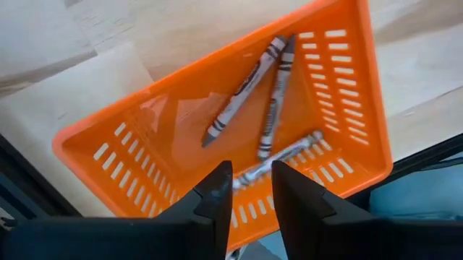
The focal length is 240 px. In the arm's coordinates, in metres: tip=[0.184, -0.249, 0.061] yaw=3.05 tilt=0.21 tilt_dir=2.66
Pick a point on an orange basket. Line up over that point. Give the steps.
Orange basket: at (347, 101)
Going straight down, the gripper lands at: (230, 123)
Offset right in the image ≈ 0.066 m
Offset up in the image ≈ 0.022 m
Image right, in the arm's axes = (cos(yaw), sin(yaw)) = (cos(3.05), sin(3.05)) = (-0.996, 0.091)
Image up, in the arm's axes = (-sin(yaw), cos(yaw)) = (-0.091, -0.996)
Move = offset right * image right + offset up * image up = 0.066 * (-0.996, 0.091) + 0.022 * (-0.091, -0.996) = (-0.068, -0.016) m
Goal = tip + move = (0.184, -0.249) + (-0.068, -0.016) = (0.116, -0.265) m
Length of the move = sqrt((-0.068)^2 + (-0.016)^2) = 0.070 m
Lined up before moving (within 0.02 m)? 0.070 >= 0.02, so no
